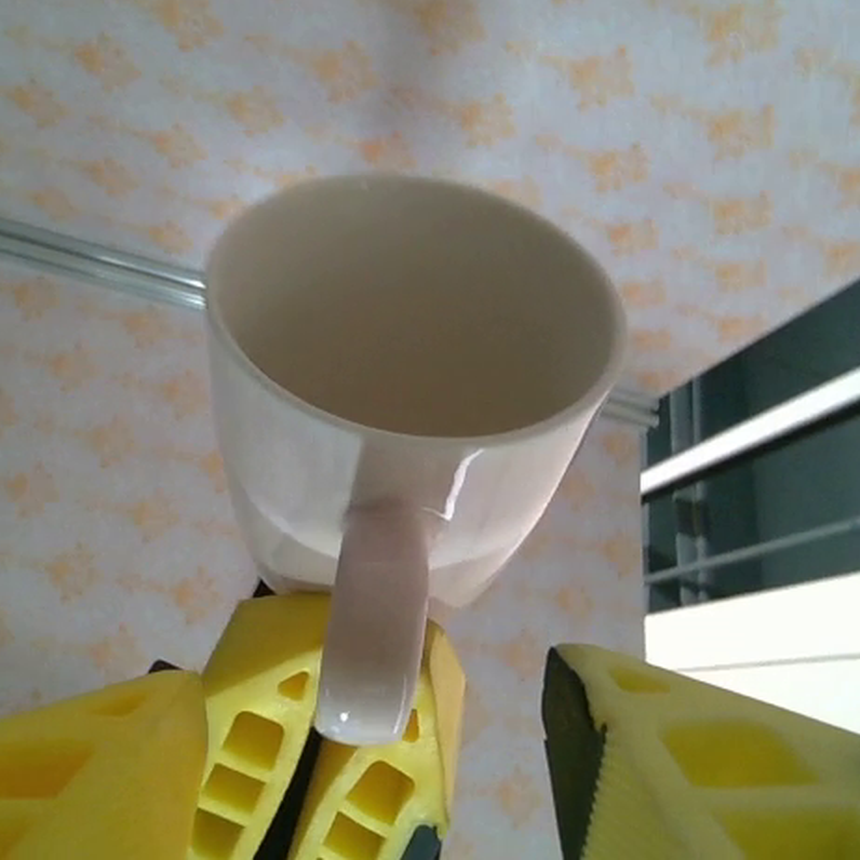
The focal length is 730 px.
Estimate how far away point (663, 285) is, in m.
0.752
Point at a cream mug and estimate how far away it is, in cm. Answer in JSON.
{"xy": [416, 343], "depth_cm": 18.4}
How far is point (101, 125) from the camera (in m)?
0.660
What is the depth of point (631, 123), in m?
0.576
